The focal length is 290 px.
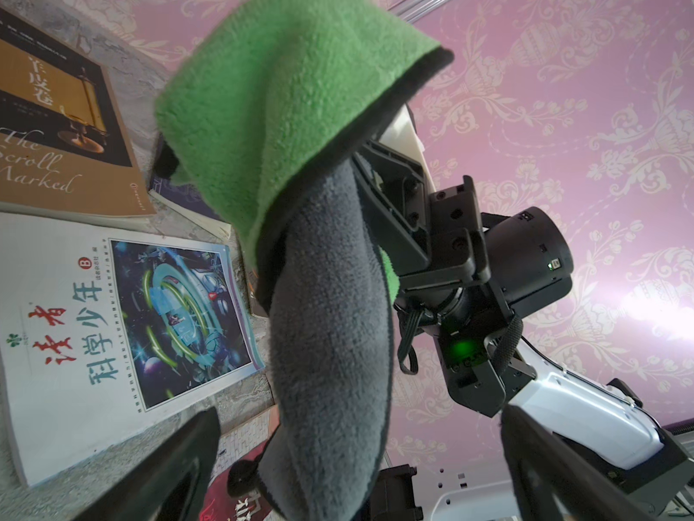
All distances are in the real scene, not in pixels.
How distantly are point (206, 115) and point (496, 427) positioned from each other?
32.22 inches

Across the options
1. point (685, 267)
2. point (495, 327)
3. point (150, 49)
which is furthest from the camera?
point (685, 267)

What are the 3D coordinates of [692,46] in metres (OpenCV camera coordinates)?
(0.676, -0.391, 0.529)

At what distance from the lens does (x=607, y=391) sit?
0.918ft

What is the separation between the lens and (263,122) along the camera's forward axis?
9.4cm

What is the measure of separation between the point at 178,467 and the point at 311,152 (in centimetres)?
8.7

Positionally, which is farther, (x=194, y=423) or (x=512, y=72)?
(x=512, y=72)

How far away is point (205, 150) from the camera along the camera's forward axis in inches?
3.78

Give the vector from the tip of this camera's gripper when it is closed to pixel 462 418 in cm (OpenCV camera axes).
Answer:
(27.5, 30.7, 59.9)

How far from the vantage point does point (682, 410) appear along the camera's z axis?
1.914 feet

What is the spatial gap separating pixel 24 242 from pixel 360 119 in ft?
1.01

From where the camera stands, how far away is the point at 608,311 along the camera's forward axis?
60.5 cm

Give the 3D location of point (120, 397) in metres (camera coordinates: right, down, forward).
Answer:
(-0.197, 0.112, 0.265)

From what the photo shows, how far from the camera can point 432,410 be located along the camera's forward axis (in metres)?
0.71

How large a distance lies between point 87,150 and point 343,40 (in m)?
0.35

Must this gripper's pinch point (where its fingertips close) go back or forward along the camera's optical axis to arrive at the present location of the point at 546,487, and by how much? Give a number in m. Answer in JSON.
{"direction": "back", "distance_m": 0.021}

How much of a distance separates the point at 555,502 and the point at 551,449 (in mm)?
18

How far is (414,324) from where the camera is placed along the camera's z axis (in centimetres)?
20.9

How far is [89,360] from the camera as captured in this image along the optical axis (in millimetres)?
259

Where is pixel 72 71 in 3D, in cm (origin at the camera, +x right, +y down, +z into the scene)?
(-30.4, -19.7, 33.5)

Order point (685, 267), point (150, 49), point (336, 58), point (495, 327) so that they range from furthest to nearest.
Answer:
point (685, 267) → point (150, 49) → point (495, 327) → point (336, 58)

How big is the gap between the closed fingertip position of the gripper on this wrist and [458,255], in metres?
0.09

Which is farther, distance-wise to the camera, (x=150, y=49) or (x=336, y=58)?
(x=150, y=49)

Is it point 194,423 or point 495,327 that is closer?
point 194,423

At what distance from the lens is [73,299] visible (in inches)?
10.47

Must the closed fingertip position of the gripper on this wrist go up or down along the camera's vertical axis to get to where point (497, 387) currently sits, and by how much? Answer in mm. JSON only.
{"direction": "down", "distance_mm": 46}

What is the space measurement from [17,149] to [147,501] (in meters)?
0.33
